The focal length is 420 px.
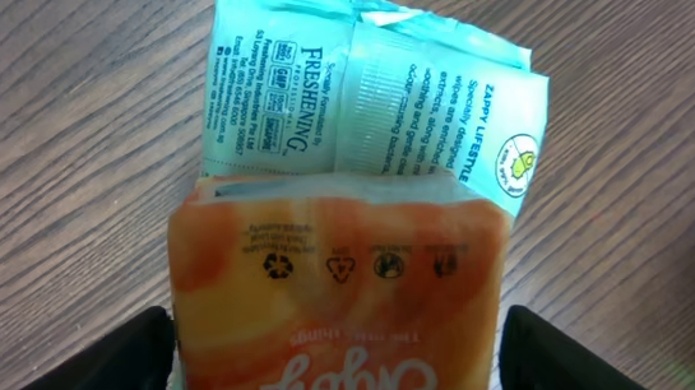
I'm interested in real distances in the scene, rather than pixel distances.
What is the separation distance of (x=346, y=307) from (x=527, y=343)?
36 mm

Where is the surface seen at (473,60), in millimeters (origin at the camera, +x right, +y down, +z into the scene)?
(24, -26, 80)

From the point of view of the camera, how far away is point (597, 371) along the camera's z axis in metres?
0.068

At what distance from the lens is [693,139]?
22.1 centimetres

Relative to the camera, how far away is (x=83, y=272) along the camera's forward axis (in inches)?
7.26

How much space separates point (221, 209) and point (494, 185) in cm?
5.3

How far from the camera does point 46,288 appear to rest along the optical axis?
0.601 feet

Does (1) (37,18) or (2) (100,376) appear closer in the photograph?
(2) (100,376)

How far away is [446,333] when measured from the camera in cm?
6.7

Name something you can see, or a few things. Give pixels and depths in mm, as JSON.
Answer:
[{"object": "sachet", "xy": [366, 93], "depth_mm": 79}]

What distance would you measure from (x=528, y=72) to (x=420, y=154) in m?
0.028

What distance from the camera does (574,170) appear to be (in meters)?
0.213

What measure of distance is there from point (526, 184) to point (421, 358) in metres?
0.042

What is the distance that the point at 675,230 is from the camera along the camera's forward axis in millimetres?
230

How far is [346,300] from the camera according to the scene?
0.066 m

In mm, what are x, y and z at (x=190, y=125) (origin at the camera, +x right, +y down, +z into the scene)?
(-70, -31, 181)

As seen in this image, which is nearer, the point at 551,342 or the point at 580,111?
the point at 551,342

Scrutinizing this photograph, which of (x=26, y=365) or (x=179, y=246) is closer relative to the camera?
(x=179, y=246)
